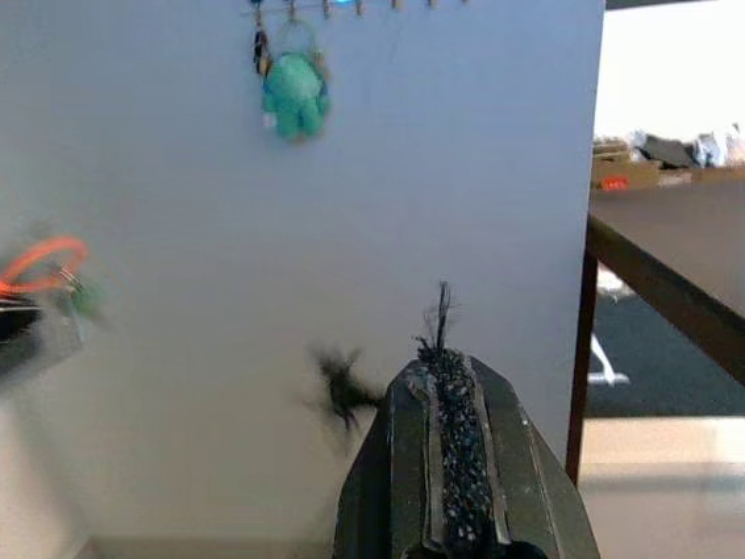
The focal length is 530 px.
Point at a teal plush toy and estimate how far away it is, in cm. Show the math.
Position in the image: (295, 82)
Opposite edges: (296, 53), (296, 138)
Size in the image = 138 − 53 = 85 px
True size ≈ 9.6 cm
Distance = focal length × true size / size in the image = 530 × 9.6 / 85 = 59.9 cm
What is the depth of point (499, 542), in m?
0.066
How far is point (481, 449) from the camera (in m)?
0.079
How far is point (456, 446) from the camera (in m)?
0.079
